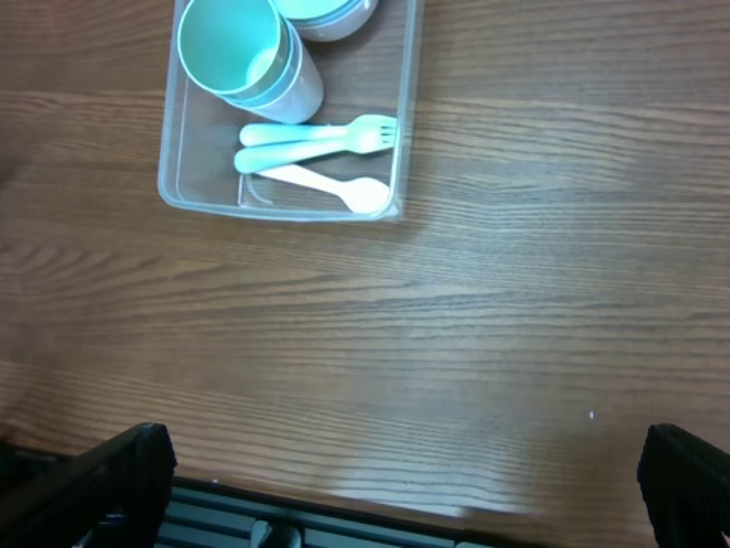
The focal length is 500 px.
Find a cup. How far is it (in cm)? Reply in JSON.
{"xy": [245, 60], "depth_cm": 38.5}
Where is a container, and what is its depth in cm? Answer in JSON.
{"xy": [367, 63], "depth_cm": 44.6}
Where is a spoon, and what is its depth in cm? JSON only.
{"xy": [364, 192], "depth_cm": 42.7}
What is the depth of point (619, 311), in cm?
39.7
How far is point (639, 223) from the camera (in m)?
0.398
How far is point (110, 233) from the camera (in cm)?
49.0
